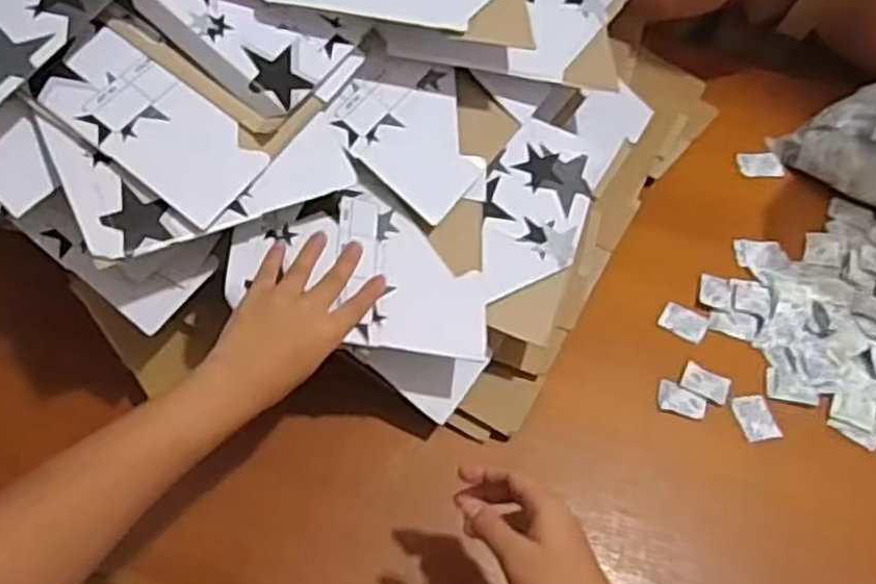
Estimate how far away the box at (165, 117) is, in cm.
53.7
